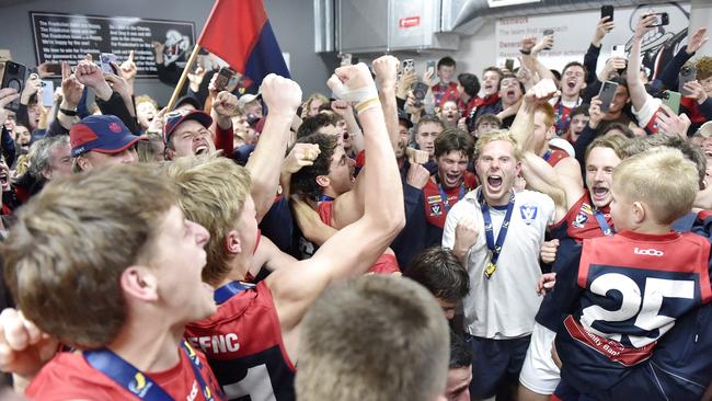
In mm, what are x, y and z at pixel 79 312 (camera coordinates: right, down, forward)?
(-534, 217, 966)

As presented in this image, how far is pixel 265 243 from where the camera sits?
2.16 meters

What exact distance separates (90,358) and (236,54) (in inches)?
103

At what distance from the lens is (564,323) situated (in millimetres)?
2133

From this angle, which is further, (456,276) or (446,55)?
(446,55)

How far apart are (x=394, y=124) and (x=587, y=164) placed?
4.25ft

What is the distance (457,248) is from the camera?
2.61m

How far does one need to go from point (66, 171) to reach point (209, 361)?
2450 millimetres

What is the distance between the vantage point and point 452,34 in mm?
10039

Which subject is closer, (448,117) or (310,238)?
(310,238)

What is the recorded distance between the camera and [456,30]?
9766 millimetres

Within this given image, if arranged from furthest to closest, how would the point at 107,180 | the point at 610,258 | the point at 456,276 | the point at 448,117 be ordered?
the point at 448,117 > the point at 456,276 > the point at 610,258 > the point at 107,180

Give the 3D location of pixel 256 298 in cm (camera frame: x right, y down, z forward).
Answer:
(-28, 28, 142)

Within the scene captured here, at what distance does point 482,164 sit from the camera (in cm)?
293

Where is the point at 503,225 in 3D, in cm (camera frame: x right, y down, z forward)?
(82, 14, 277)

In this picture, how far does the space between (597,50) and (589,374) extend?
16.0 ft

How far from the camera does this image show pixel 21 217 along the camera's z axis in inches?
39.1

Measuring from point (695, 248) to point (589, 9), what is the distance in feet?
24.4

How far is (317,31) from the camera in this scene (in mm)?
12195

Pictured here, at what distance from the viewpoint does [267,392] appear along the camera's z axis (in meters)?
1.47

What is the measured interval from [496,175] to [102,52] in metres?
9.00

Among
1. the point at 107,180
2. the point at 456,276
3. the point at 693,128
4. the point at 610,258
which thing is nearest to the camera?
the point at 107,180
